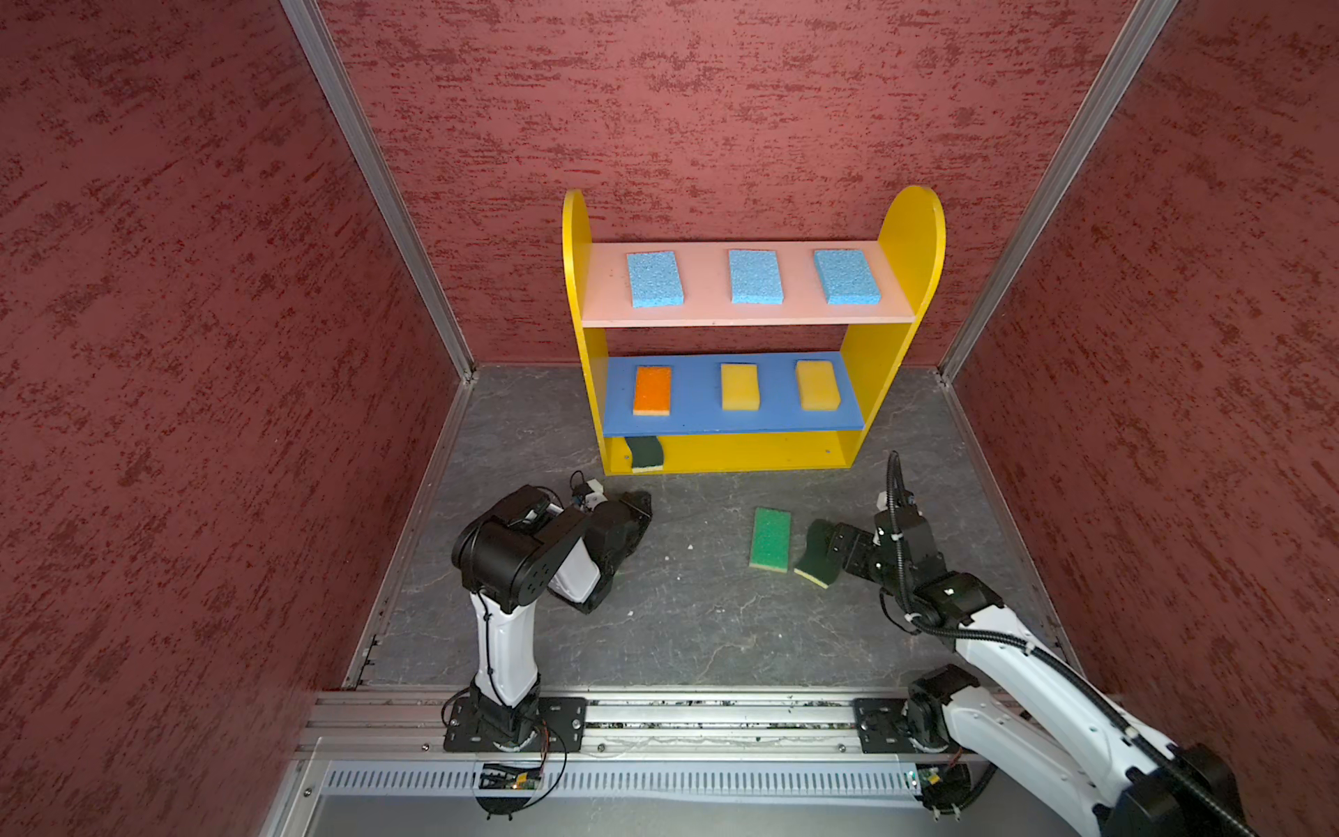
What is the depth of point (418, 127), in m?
0.85
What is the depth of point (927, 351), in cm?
122.8
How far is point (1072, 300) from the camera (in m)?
0.87
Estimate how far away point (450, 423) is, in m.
1.19
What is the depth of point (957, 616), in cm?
56.7
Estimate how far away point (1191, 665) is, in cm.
67.2
